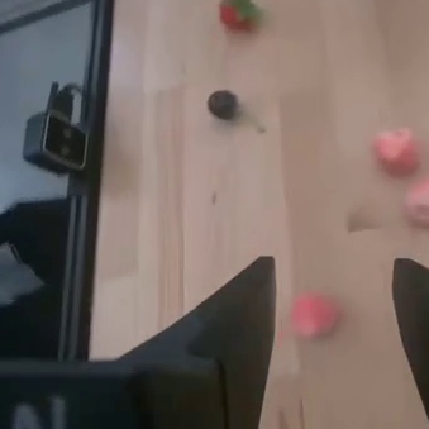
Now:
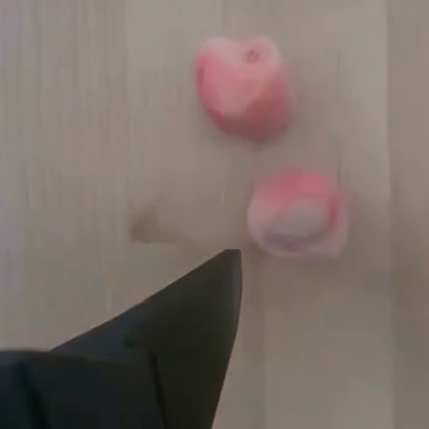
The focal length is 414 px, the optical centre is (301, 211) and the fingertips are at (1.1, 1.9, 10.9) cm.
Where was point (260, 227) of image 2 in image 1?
[410, 205]
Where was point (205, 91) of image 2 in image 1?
[379, 152]
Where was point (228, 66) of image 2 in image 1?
[387, 140]
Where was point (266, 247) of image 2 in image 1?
[414, 216]
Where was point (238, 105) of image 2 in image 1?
[393, 154]
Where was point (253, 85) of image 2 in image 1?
[400, 145]
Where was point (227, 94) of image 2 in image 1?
[388, 151]
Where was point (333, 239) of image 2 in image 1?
out of view
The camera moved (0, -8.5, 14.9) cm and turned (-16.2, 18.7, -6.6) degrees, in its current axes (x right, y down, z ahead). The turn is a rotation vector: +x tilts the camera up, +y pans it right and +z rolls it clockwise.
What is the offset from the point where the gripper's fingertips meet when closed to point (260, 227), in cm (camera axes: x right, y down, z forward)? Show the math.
In image 1: (410, 205)
Lens distortion: small
With the camera's turn undone = (410, 205) rotated by (16.2, -18.7, 6.6) degrees = (280, 91)
Parallax in y = 91 - 227 = -136 px
Pixels from centre = 91 - 211 = -120 px
Depth = (focal length · move down - pixels from centre · move ahead) / parallax = (414 · (-8.5) - (-120) · 14.9) / (-136) = (-3519 - (-1788)) / (-136) = -1731 / (-136) = 12.7 cm
Right of the camera = (x - centre x) · depth / focal length = (260 - 301) · 12.7 / 414 = -1.3 cm
Down from the camera = (y - centre y) · depth / focal length = (227 - 211) · 12.7 / 414 = 0.5 cm
From the fingertips = (right, down, depth) - fingertips = (-1.3, 0.5, 12.7) - (1.1, 1.9, 10.9) = (-2.4, -1.4, 1.8) cm
Between the fingers? no
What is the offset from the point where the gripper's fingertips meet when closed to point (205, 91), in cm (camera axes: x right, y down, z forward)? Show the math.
In image 1: (379, 152)
Lens distortion: small
With the camera's turn undone = (379, 152) rotated by (16.2, -18.7, 6.6) degrees = (257, 27)
Parallax in y = 27 - 91 = -64 px
Pixels from centre = 27 - 211 = -184 px
Depth = (focal length · move down - pixels from centre · move ahead) / parallax = (414 · (-8.5) - (-184) · 14.9) / (-64) = (-3519 - (-2741.6)) / (-64) = -777.4 / (-64) = 12.1 cm
Right of the camera = (x - centre x) · depth / focal length = (205 - 301) · 12.1 / 414 = -2.8 cm
Down from the camera = (y - centre y) · depth / focal length = (91 - 211) · 12.1 / 414 = -3.5 cm
From the fingertips = (right, down, depth) - fingertips = (-2.8, -3.5, 12.1) - (1.1, 1.9, 10.9) = (-3.9, -5.4, 1.2) cm
Between the fingers? no
